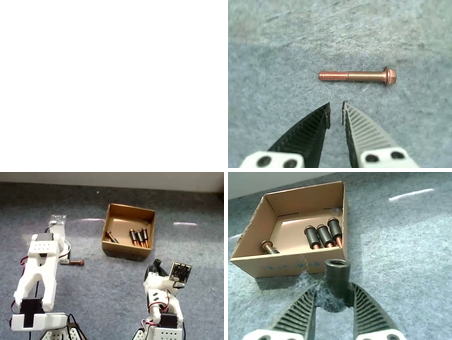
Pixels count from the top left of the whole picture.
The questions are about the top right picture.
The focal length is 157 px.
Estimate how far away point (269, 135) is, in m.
0.19
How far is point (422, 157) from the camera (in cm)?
18.8
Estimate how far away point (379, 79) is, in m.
0.15
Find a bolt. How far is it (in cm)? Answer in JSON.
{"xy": [357, 76], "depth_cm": 15.7}
